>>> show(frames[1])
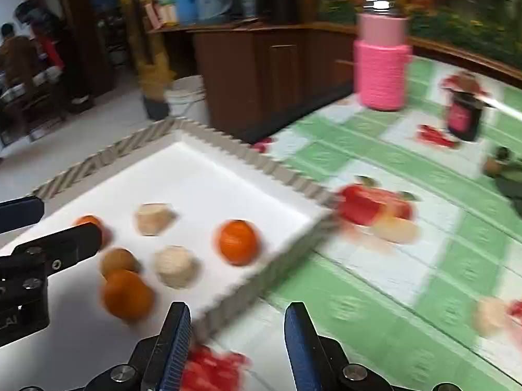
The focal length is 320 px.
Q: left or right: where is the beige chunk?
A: left
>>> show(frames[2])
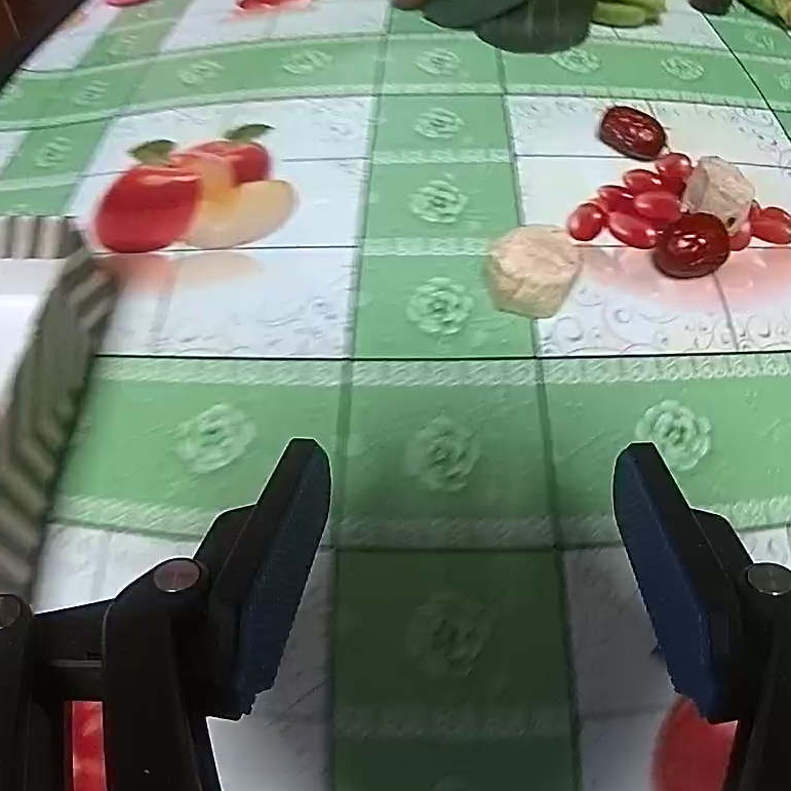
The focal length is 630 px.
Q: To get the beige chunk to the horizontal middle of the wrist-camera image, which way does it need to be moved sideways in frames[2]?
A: left
